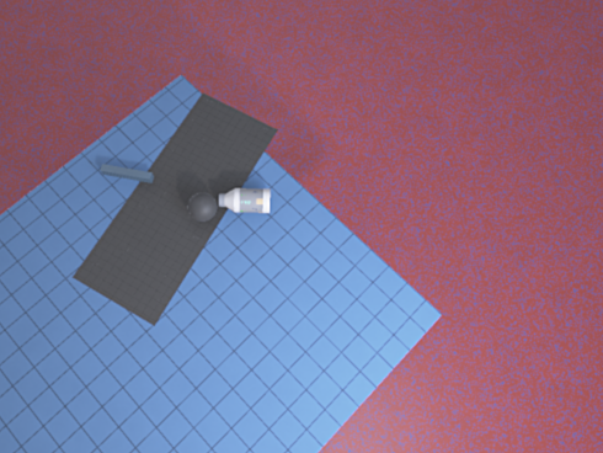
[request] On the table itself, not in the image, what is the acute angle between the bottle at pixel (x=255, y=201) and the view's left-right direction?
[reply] roughly 0°
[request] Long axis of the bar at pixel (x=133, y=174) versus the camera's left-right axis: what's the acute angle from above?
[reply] roughly 9°
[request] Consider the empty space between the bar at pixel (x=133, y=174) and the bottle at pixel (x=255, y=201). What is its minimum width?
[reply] roughly 17.2 cm
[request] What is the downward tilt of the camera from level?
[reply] roughly 71°
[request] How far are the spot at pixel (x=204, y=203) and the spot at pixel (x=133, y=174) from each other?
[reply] roughly 20.5 cm
